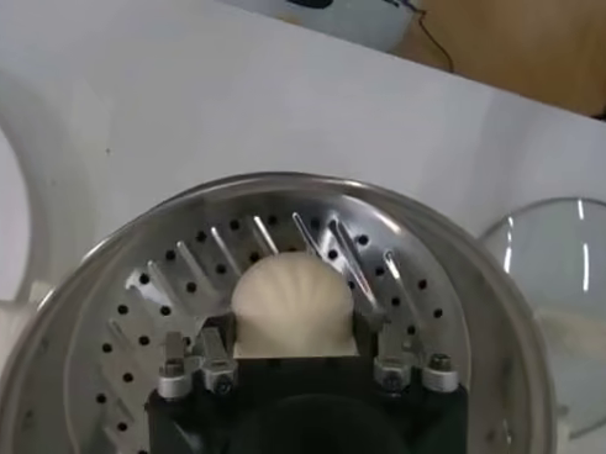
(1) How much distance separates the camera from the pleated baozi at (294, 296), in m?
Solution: 0.232 m
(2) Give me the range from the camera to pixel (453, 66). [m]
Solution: 1.266 m
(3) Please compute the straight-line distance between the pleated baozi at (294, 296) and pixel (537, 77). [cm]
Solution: 141.7 cm
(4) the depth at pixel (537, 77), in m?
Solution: 1.321 m
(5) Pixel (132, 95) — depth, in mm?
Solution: 384 mm
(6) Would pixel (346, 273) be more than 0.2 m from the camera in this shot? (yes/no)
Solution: yes
